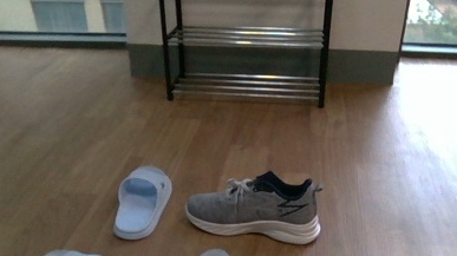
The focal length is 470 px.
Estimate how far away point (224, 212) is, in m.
0.902
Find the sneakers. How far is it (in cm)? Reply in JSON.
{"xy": [255, 207], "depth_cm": 88.2}
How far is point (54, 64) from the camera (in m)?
1.821
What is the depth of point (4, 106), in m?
1.488
